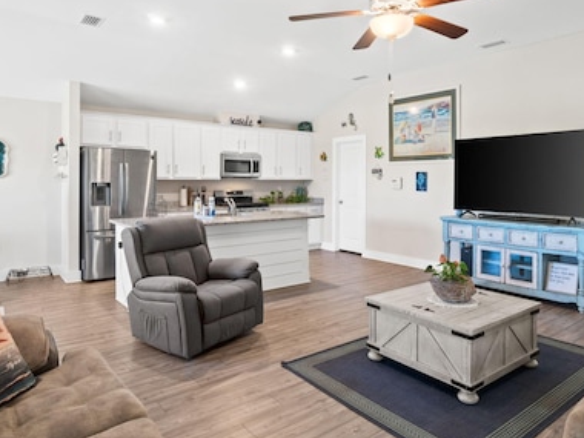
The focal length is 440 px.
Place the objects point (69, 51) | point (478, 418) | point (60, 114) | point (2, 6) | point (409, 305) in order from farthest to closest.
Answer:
point (60, 114), point (69, 51), point (2, 6), point (409, 305), point (478, 418)

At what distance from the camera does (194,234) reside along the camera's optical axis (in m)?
3.97

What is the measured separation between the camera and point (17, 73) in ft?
17.6

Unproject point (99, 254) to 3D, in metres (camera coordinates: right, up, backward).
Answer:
(-2.39, -0.42, -5.84)

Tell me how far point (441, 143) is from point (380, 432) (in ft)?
14.2

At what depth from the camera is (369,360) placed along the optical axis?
10.5ft

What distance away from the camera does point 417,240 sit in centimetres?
620

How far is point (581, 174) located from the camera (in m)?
4.15

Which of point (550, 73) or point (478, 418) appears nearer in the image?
point (478, 418)

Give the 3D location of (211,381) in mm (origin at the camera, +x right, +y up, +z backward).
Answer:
(-499, -1035, -2972)

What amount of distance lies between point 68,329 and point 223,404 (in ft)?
6.66

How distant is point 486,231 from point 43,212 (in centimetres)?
572

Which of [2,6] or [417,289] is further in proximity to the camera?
[2,6]

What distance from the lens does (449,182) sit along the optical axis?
569 cm

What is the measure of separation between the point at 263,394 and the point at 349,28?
3682mm

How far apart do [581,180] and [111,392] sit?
4418 mm

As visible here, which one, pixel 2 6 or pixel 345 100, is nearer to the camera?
pixel 2 6

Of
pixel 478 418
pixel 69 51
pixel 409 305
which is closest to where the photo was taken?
pixel 478 418

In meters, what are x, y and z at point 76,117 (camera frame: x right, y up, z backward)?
(-2.69, 1.30, -5.73)

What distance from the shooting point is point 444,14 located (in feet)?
12.8

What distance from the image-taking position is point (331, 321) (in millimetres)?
4029

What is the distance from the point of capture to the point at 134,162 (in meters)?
6.01

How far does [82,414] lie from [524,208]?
4458 millimetres
